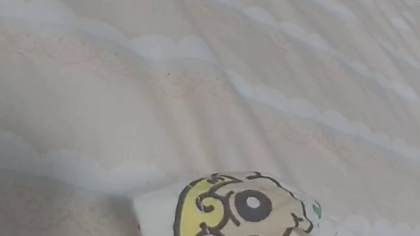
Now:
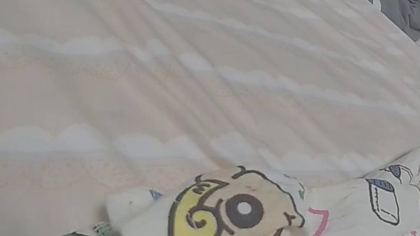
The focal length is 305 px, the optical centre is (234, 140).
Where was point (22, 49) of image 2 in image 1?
[43, 186]
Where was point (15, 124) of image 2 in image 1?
out of view
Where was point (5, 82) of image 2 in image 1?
out of view
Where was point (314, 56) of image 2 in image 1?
[409, 166]
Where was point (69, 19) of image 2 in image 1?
[118, 119]
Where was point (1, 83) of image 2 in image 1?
out of view
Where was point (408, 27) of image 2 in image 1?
out of view
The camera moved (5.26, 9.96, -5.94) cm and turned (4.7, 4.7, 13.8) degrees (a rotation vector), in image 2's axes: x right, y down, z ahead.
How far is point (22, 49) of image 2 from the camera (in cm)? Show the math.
Same point in image 1: (43, 186)
Lens distortion: too large to triangulate
Depth ≈ 15.8 cm
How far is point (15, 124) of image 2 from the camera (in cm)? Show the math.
Same point in image 1: out of view, so can't triangulate
Depth ≈ 13.0 cm
